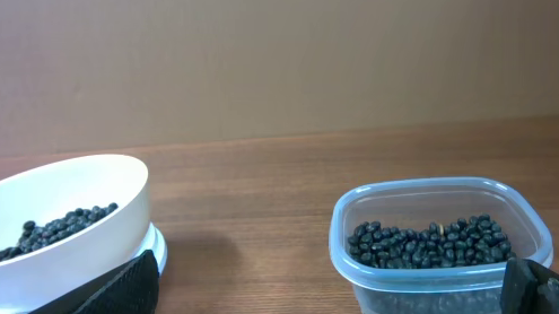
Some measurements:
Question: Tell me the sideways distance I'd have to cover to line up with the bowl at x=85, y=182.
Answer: Left: 268mm

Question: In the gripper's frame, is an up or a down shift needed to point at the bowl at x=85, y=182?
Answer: Down

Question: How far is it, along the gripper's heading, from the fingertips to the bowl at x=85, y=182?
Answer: About 259mm

